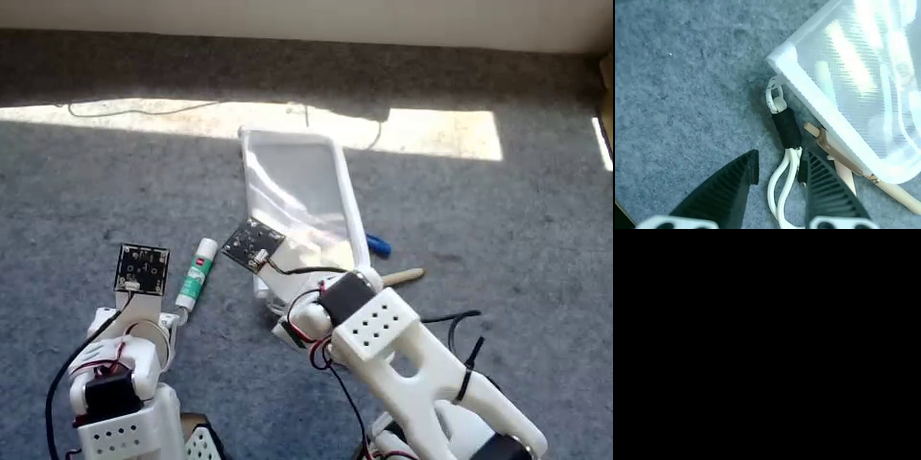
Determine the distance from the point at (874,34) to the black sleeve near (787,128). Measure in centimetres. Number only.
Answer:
9.7
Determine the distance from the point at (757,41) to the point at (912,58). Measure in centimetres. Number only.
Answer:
12.4
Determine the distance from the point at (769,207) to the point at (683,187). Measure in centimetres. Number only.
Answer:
7.5
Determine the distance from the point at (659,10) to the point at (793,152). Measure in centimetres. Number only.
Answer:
14.7
